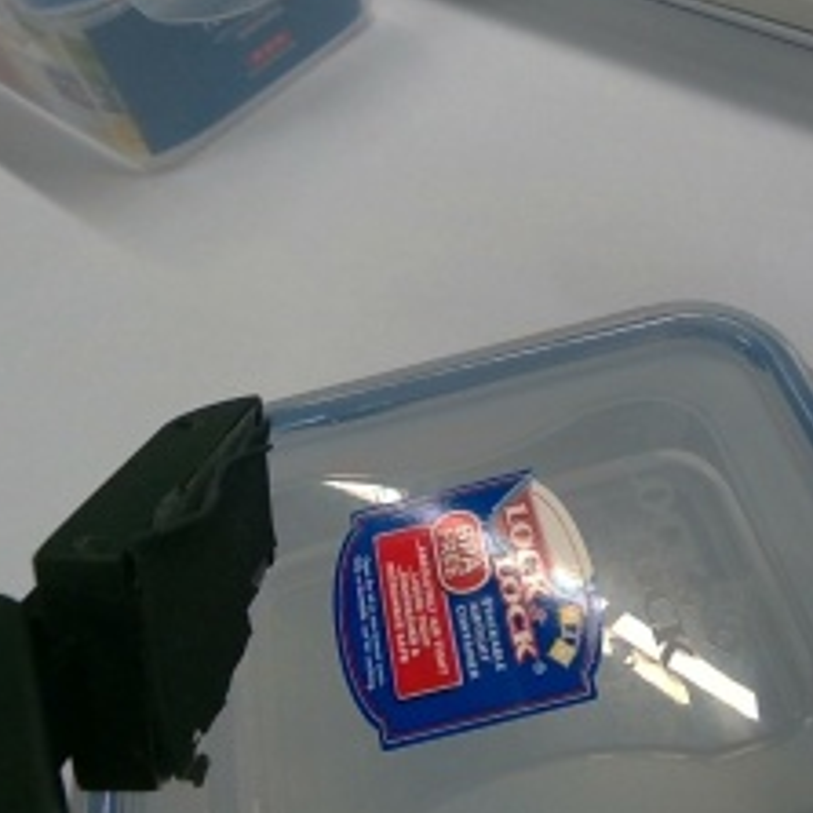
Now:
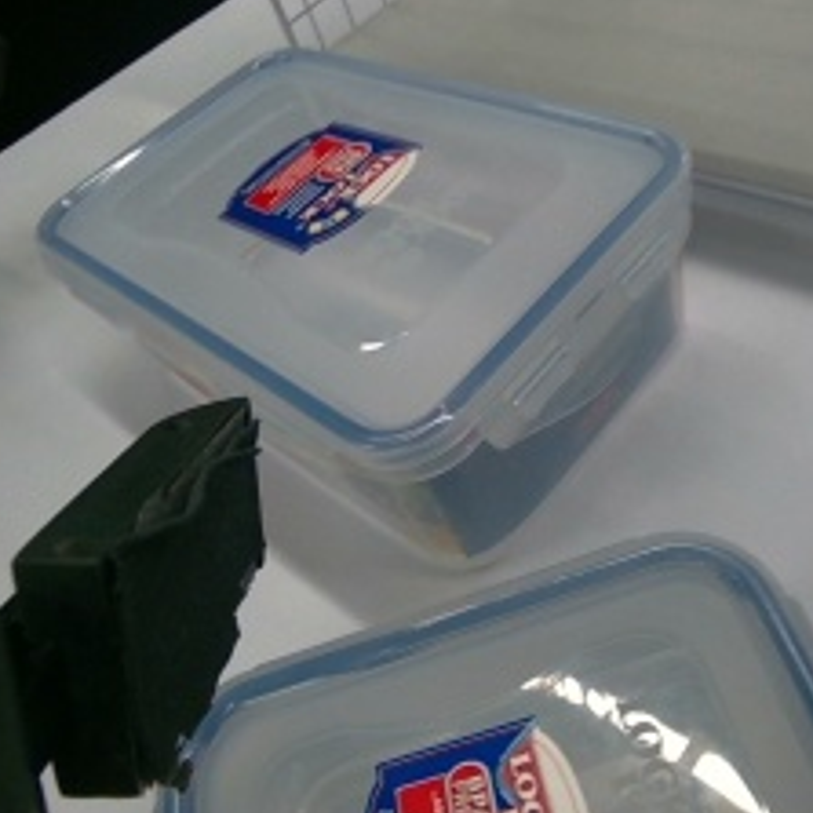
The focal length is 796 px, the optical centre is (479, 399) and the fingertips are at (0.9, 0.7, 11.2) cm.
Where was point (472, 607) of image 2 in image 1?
[464, 367]
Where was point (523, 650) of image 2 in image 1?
[520, 409]
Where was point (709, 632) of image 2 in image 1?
[722, 400]
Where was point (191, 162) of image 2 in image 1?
out of view
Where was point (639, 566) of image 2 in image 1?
[649, 335]
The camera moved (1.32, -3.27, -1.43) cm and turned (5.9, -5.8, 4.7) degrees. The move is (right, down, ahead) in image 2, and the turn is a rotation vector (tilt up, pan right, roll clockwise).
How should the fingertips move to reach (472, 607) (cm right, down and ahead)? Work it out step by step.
Same point in image 1: (464, 367)
Lens distortion: small
With the camera's turn undone = (464, 367) rotated by (-5.9, 5.8, -4.7) degrees = (546, 447)
Disparity in y = 447 - 607 = -160 px
Pixels from centre = 447 - 399 = 48 px
Depth = (focal length * move down - pixels from centre * move ahead) / disparity = (796 * (-3.27) - 48 * (-1.43)) / (-160) = (-2602.92 - (-68.64)) / (-160) = -2534.28 / (-160) = 15.8 cm
Right of the camera = (x - centre x) * depth / focal length = (472 - 479) * 15.8 / 796 = -0.1 cm
Down from the camera = (y - centre y) * depth / focal length = (607 - 399) * 15.8 / 796 = 4.1 cm
Offset = (right, down, depth) - fingertips = (-0.1, 4.1, 15.8) - (0.9, 0.7, 11.2) = (-1.0, 3.4, 4.6) cm
Between the fingers? no
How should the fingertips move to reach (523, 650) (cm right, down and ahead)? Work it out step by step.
Same point in image 1: (520, 409)
Lens distortion: small
With the camera's turn undone = (520, 409) rotated by (-5.9, 5.8, -4.7) degrees = (606, 485)
Disparity in y = 485 - 650 = -165 px
Pixels from centre = 485 - 399 = 86 px
Depth = (focal length * move down - pixels from centre * move ahead) / disparity = (796 * (-3.27) - 86 * (-1.43)) / (-165) = (-2602.92 - (-122.98)) / (-165) = -2479.94 / (-165) = 15.0 cm
Right of the camera = (x - centre x) * depth / focal length = (523 - 479) * 15.0 / 796 = 0.8 cm
Down from the camera = (y - centre y) * depth / focal length = (650 - 399) * 15.0 / 796 = 4.7 cm
Offset = (right, down, depth) - fingertips = (0.8, 4.7, 15.0) - (0.9, 0.7, 11.2) = (-0.1, 4.0, 3.8) cm
Between the fingers? no
